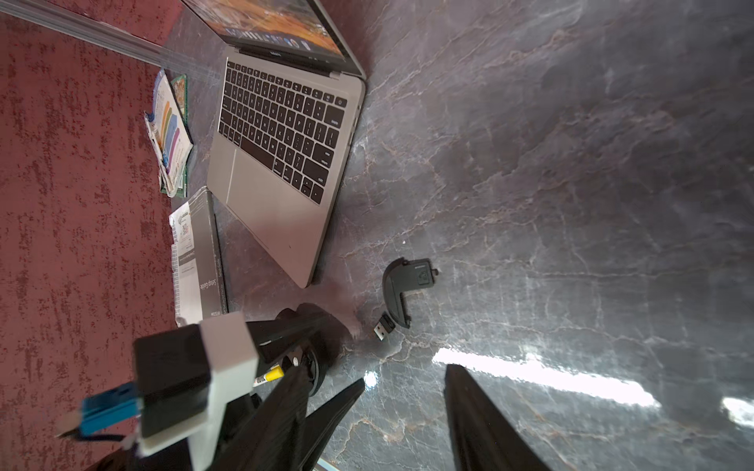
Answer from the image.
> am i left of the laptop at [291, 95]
Nope.
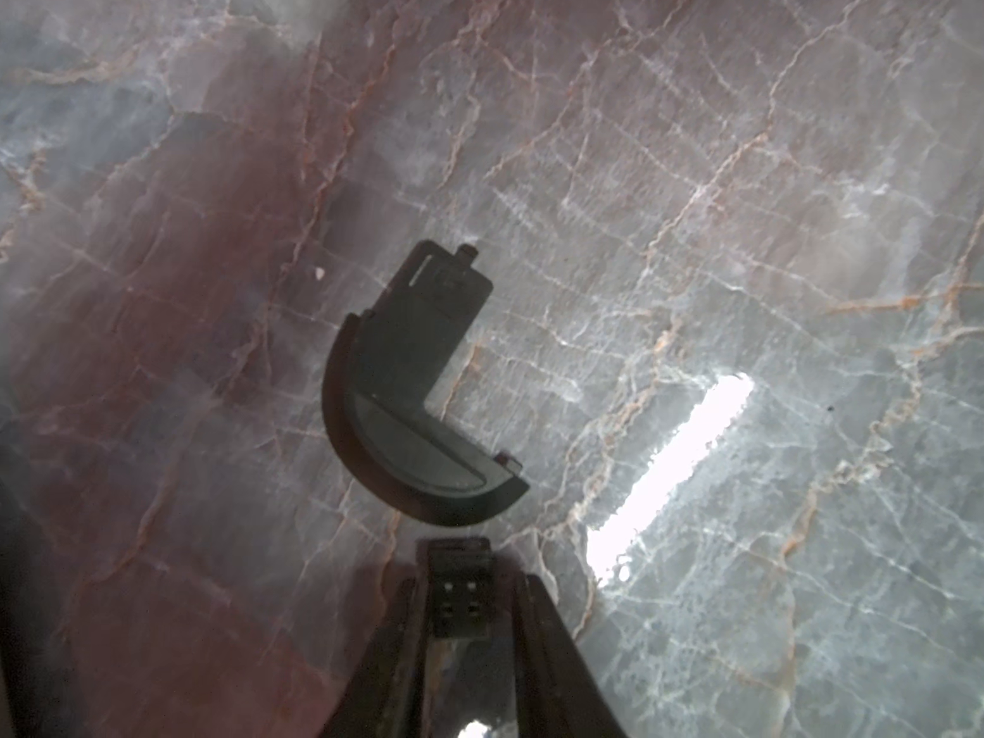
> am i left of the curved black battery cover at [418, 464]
Nope.
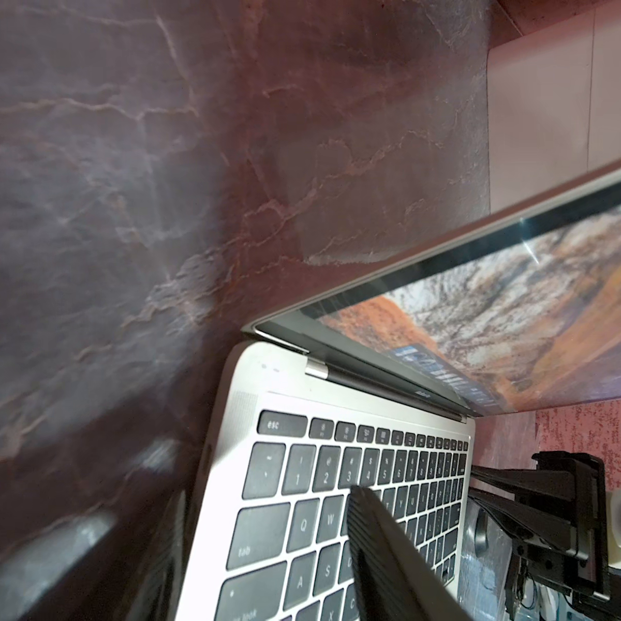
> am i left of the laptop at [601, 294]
Yep.
